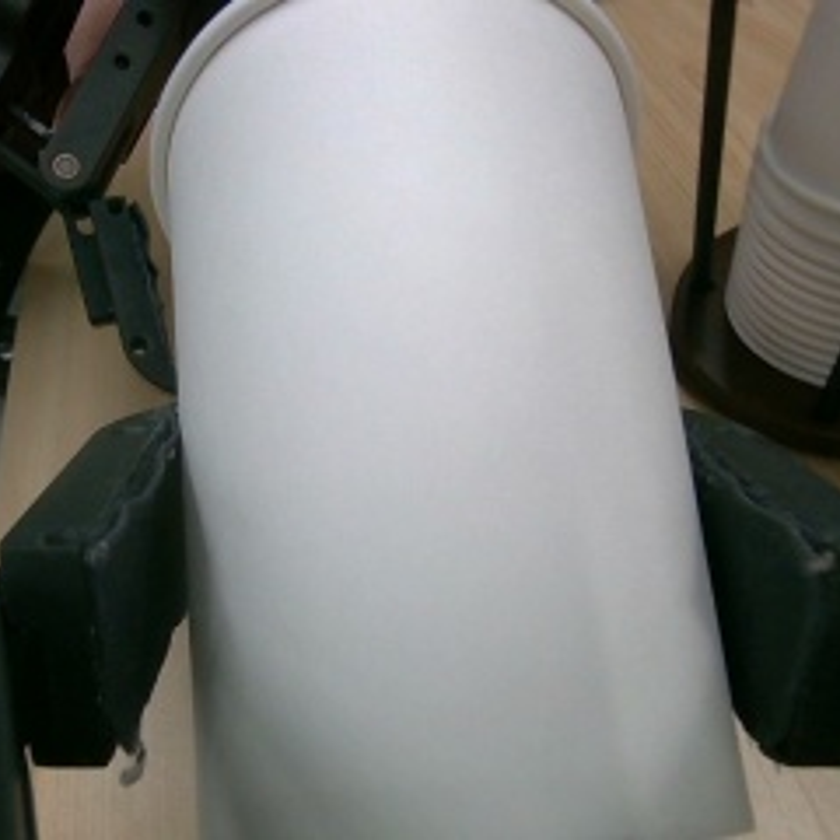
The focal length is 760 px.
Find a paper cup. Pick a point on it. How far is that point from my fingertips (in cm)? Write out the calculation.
Where the fingertips would meet: at (415, 463), depth ≈ 11.2 cm
Paper cup: at (456, 659), depth ≈ 6.7 cm
Forward = object depth − fingertip depth = 6.7 − 11.2 = -4.5 cm
Right of the fingertips ≈ 0.0 cm
Down from the fingertips ≈ 1.5 cm
Distance = √(forward² + right² + down²) = √((-4.5)² + 0.0² + 1.5²) = 4.7 cm
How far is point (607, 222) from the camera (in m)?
0.08
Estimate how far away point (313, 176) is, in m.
0.08
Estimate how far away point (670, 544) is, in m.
0.07
